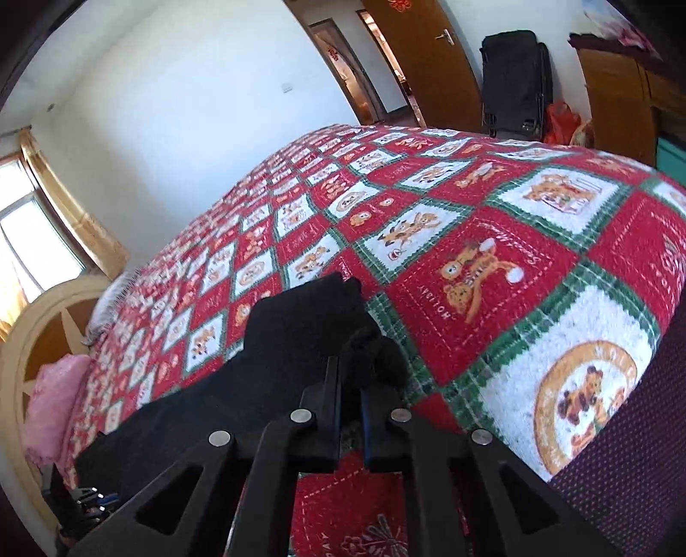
What's the depth to the spot at x=431, y=194? Report lengths in inches. Digits only.
9.8
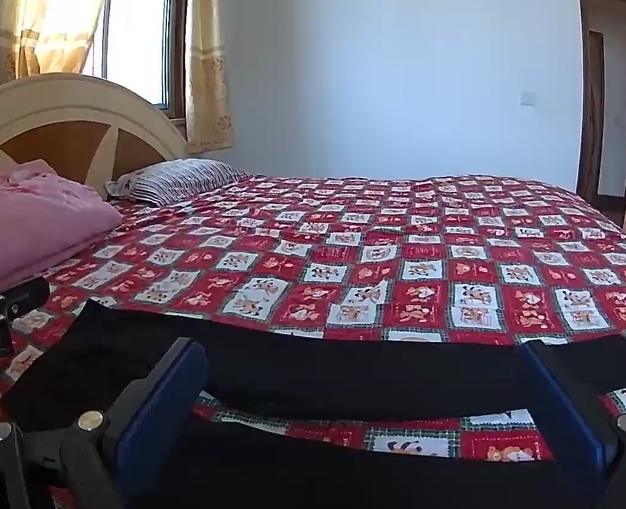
What's the depth to the spot at x=158, y=339? Report lengths in inches. Digits only.
19.5
